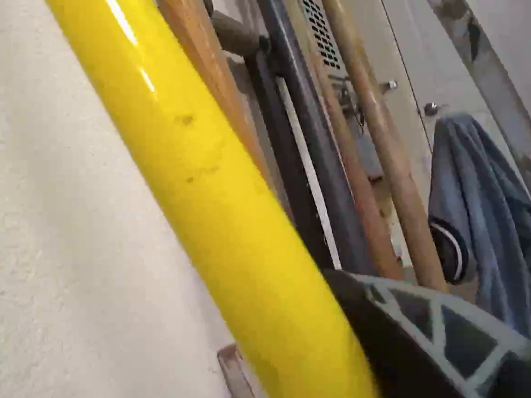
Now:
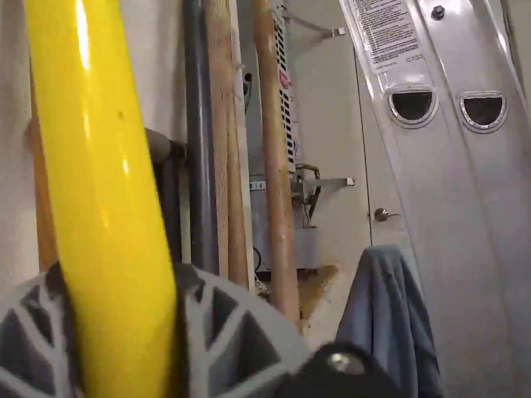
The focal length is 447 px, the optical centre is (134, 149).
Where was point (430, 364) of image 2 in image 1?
[523, 210]
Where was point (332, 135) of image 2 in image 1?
[364, 43]
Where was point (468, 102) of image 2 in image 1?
out of view
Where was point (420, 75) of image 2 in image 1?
out of view
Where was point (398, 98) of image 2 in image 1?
out of view
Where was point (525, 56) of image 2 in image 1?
out of view
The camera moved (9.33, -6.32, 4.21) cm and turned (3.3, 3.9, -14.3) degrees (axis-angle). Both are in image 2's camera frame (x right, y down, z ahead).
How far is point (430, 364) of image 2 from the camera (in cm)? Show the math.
Match in image 1: (523, 210)
Lens distortion: too large to triangulate
Depth by eye ≈ 80.1 cm
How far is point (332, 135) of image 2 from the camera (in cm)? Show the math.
Match in image 1: (364, 43)
Lens distortion: too large to triangulate
Depth by eye ≈ 264.3 cm
